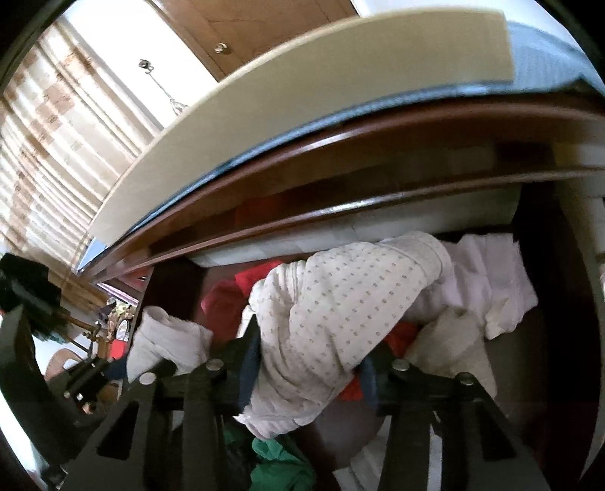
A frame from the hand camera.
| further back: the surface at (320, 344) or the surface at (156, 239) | the surface at (156, 239) |
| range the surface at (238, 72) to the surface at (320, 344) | 4.0 inches |
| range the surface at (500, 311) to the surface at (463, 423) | 4.1 inches |
